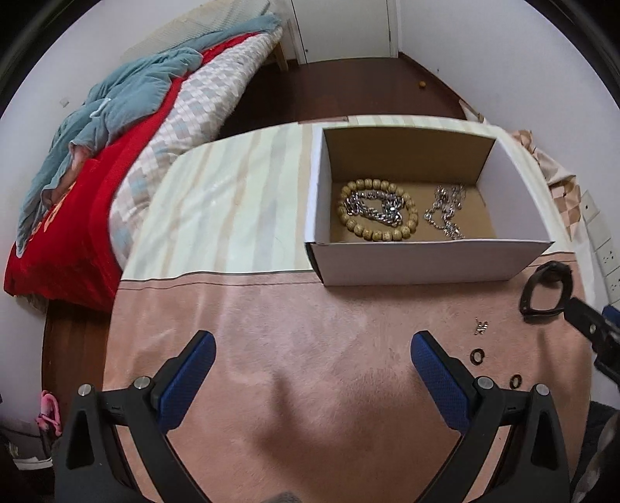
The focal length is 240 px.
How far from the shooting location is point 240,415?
0.500 ft

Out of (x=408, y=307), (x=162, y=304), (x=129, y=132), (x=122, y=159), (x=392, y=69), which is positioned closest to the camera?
(x=408, y=307)

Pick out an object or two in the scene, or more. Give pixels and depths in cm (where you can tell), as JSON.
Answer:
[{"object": "white cardboard box", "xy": [426, 261], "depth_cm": 13.9}, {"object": "striped cloth", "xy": [233, 201], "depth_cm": 25.0}, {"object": "silver chain bracelet", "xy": [372, 207]}, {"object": "black smartwatch", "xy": [545, 292]}, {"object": "bed", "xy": [116, 155]}, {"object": "small silver earring", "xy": [481, 327], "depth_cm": 15.1}]

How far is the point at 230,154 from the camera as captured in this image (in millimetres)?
297

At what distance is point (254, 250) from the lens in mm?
217

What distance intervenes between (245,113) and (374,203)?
1.40m

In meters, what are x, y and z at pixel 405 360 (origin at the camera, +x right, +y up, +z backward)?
(0.069, -0.072, -0.155)

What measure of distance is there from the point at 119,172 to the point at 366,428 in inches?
18.60

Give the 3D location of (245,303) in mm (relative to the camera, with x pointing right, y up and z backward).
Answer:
(-56, -35, -194)

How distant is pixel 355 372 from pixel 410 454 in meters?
0.08

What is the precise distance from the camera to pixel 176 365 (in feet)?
0.24

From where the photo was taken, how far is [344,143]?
192mm

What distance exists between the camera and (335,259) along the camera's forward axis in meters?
0.14

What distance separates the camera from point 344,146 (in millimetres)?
194

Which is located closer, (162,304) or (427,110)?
(162,304)

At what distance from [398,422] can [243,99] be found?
1.83 meters

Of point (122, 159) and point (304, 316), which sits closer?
point (304, 316)

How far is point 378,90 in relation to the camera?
3.748 feet
